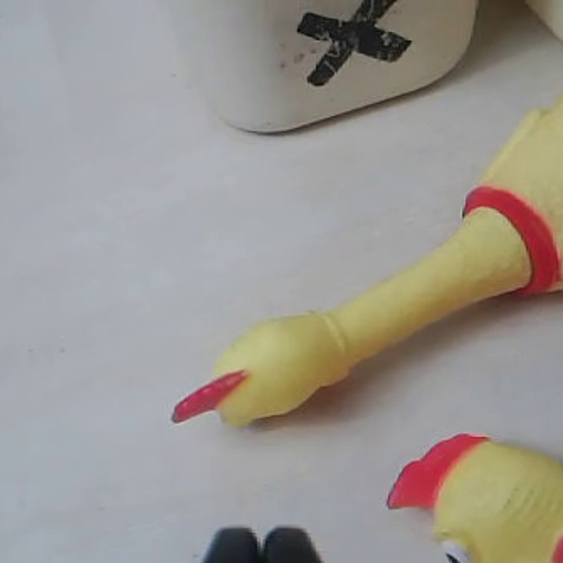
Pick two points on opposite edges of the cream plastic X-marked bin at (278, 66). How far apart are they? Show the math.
Actual size ≈ 14.2 cm
Opposite edges: (189, 66), (452, 66)
Size in the image = 452 - 189 = 263 px
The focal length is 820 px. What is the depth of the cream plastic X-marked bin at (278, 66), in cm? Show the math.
Depth = focal length * actual size / size in the image = 820 * 14.2 / 263 = 44.3 cm
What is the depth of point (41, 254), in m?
0.44
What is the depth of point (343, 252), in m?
0.41
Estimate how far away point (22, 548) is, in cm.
35.8
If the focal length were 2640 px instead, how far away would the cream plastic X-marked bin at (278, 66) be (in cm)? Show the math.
Depth = focal length * actual size / size in the image = 2640 * 14.2 / 263 = 142.5 cm
